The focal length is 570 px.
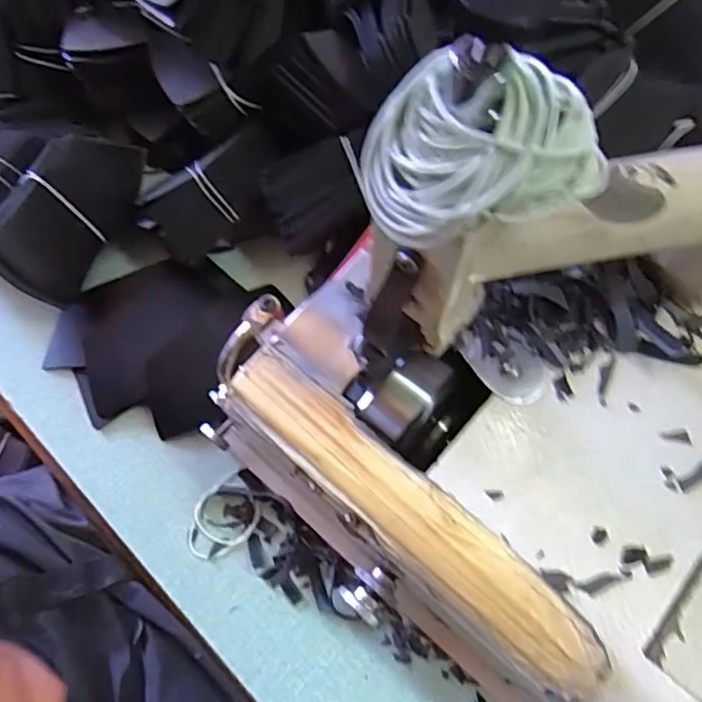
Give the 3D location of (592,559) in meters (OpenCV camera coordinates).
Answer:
(0.124, 0.106, 0.290)

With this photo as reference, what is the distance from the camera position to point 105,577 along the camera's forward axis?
423mm

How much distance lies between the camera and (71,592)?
1.339 feet

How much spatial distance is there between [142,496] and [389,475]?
23.5cm

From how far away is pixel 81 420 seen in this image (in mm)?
468

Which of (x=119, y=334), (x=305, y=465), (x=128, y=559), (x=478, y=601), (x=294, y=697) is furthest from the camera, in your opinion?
(x=119, y=334)

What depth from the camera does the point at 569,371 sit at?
328mm

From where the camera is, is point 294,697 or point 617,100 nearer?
point 617,100

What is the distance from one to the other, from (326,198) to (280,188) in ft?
0.122

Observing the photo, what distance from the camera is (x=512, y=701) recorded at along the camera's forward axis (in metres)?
0.383

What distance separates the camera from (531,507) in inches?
11.80

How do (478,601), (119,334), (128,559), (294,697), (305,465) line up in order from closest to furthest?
(478,601) < (305,465) < (294,697) < (128,559) < (119,334)

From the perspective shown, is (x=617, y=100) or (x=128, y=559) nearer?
(x=617, y=100)

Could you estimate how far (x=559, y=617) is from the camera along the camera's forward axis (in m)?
0.278

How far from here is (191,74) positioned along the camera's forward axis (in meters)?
0.457

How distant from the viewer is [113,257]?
49.8 cm

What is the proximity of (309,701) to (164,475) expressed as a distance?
0.645 feet

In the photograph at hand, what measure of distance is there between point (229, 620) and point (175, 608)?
43 millimetres

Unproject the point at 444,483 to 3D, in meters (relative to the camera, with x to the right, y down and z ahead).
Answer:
(0.050, 0.071, 0.304)

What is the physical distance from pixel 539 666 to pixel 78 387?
1.301 ft

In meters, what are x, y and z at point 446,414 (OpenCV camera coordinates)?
(0.058, 0.038, 0.346)

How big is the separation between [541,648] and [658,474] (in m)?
0.112

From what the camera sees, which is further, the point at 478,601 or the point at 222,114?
the point at 222,114
